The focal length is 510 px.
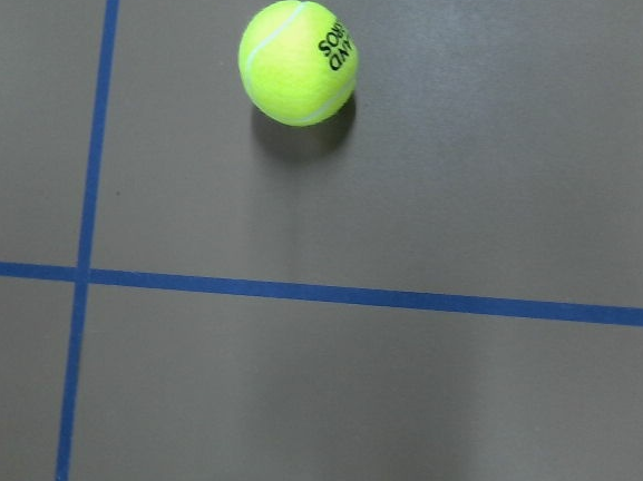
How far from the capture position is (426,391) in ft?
0.998

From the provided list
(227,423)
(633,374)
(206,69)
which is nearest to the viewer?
(633,374)

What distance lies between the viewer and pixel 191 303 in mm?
338

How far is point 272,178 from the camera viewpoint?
0.336 m

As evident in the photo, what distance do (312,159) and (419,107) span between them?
0.245 feet

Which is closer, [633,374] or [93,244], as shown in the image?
[633,374]

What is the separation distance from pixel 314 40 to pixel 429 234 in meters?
0.130

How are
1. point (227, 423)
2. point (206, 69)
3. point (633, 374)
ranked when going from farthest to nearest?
point (206, 69)
point (227, 423)
point (633, 374)

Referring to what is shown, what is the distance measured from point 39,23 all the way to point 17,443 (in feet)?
1.000

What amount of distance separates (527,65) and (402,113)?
7.9cm

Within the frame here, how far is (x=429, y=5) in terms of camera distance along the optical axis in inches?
12.99

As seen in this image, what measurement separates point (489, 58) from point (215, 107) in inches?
7.07

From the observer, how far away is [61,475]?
34.2cm

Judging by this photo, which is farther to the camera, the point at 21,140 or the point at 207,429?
the point at 21,140

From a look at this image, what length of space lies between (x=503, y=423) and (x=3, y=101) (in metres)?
0.411

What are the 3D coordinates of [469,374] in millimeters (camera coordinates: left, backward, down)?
(-87, -301, 79)

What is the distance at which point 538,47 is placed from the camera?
31.4cm

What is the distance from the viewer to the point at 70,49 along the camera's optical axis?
0.377 m

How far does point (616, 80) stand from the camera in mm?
304

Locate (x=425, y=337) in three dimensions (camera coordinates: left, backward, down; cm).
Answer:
(-6.2, -30.8, 5.9)

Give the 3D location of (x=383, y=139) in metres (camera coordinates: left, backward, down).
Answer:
(-0.039, -0.326, -0.064)

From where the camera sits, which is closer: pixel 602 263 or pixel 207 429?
pixel 602 263

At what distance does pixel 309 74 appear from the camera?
0.908 ft
